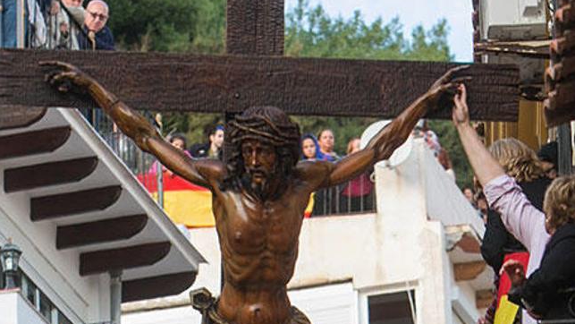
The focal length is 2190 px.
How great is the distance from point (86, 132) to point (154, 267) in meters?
3.21

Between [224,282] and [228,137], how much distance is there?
707mm

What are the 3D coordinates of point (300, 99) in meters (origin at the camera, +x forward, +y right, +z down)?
(10.37, 0.06, -0.29)

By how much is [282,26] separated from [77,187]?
1380cm

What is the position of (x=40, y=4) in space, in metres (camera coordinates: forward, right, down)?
(22.37, -2.53, -1.61)

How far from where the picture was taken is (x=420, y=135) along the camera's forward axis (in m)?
39.0

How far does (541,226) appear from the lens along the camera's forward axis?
10325mm

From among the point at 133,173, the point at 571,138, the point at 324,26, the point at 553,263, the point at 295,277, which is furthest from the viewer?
the point at 324,26

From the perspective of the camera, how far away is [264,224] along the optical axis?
9686 millimetres

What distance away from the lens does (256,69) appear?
10306mm

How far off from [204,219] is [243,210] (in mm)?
29891

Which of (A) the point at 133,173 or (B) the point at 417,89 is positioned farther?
(A) the point at 133,173

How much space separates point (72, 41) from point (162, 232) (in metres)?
3.66

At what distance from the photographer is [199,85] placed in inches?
407

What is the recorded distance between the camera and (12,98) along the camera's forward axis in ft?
34.3

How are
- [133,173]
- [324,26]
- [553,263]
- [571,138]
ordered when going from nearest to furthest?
[553,263] < [571,138] < [133,173] < [324,26]

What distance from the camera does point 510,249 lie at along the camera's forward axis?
11520 millimetres

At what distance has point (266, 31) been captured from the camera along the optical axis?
1045cm

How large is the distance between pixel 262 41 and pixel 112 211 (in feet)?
47.4

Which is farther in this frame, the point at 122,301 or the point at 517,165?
the point at 122,301

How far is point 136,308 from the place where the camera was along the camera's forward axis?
40.0 m

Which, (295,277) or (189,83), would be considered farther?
(295,277)

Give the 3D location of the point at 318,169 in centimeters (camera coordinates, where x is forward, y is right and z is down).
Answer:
(989, 14, 3)
